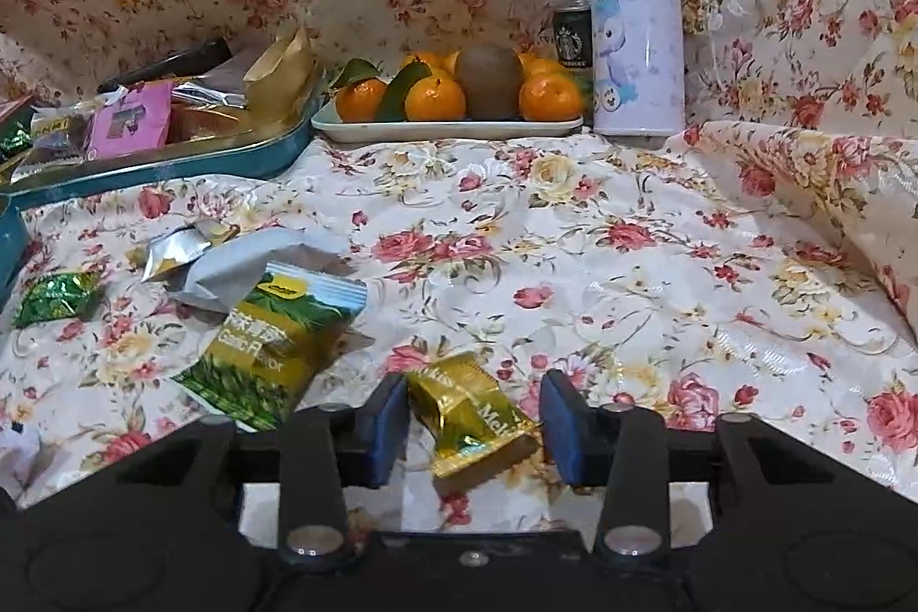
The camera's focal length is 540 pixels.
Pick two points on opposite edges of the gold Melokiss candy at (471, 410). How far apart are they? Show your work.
True size ≈ 3.5 cm
Edge pixels: (454, 355), (492, 476)
Size in pixels = √((492 - 454)² + (476 - 355)²) = 127 px
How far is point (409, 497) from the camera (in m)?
0.138
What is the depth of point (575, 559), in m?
0.053
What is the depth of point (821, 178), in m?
0.196
